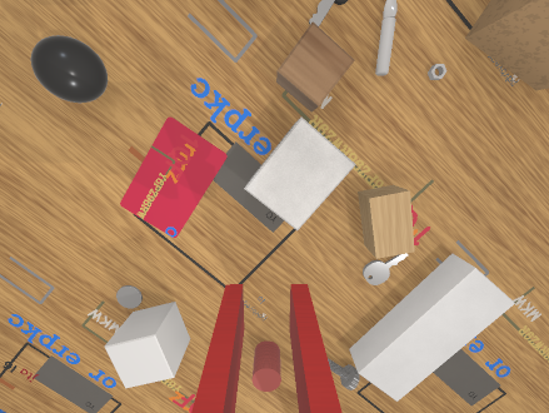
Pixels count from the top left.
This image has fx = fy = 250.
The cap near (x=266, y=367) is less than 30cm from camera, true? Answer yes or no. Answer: yes
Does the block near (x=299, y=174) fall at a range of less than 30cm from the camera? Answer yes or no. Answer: yes
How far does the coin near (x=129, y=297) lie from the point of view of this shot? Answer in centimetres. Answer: 22.6cm
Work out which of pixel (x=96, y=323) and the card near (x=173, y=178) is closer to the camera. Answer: the card near (x=173, y=178)
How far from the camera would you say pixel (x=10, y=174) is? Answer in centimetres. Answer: 19.9cm
